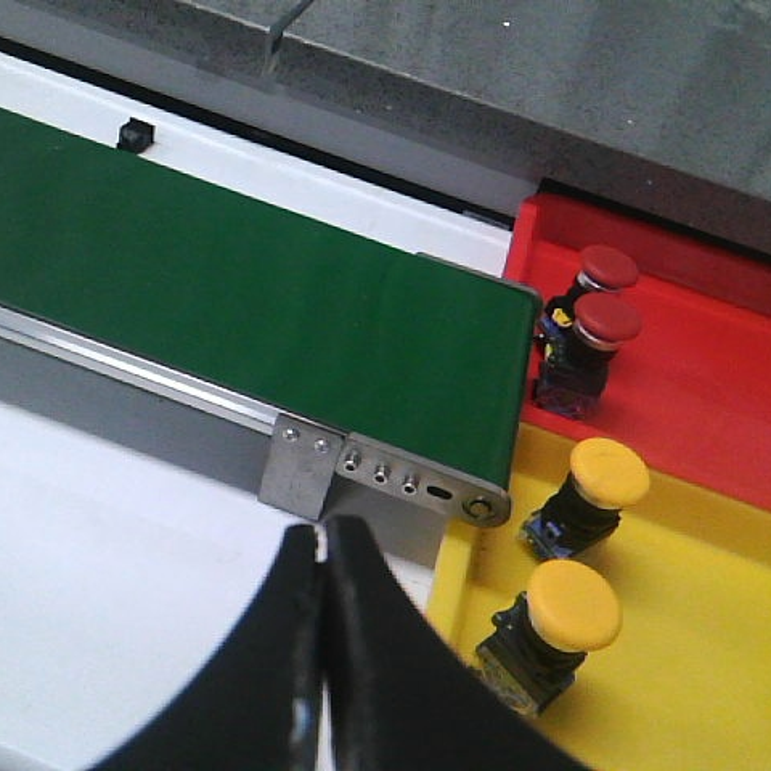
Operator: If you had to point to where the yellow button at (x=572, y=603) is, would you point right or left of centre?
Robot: right
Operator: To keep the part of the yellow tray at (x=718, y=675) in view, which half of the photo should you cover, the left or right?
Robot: left
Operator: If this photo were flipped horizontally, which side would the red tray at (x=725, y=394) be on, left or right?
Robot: left
